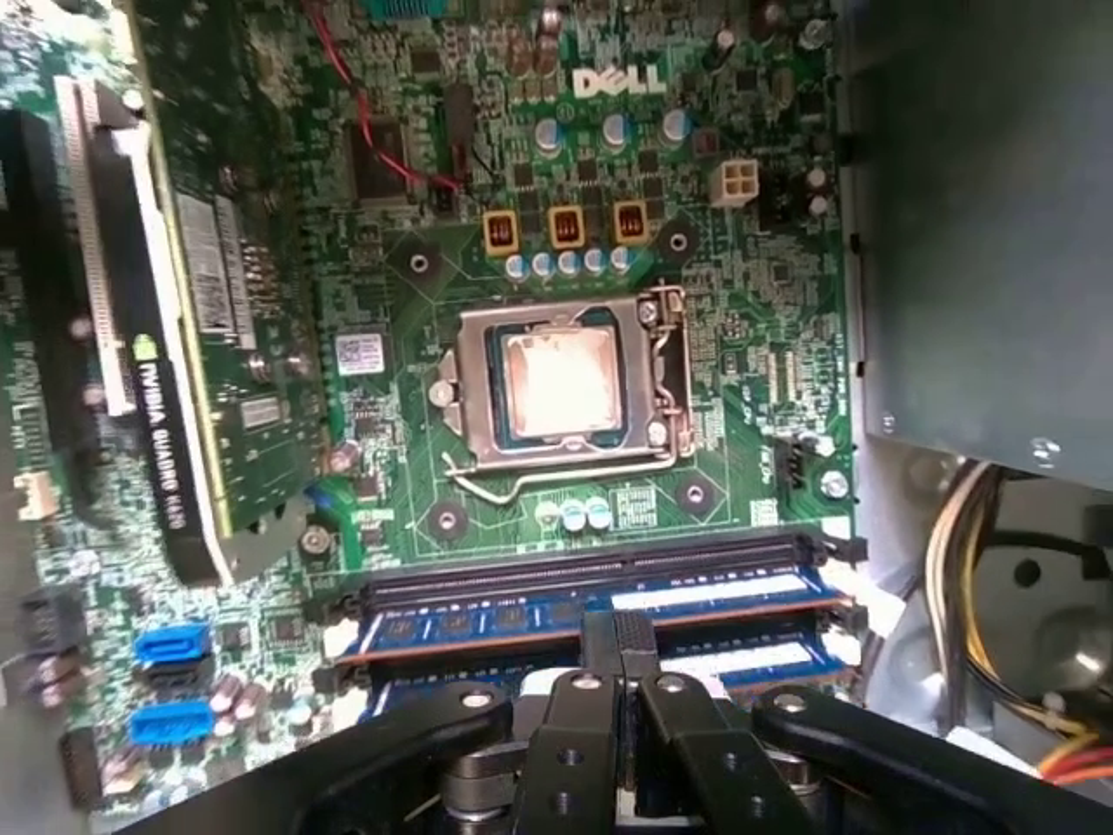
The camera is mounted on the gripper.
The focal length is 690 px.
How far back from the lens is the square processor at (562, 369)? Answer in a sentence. The square processor at (562, 369) appears at a camera distance of 19.8 cm.
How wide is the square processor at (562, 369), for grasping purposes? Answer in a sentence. From the image, the width of the square processor at (562, 369) is estimated at 3.2 cm.
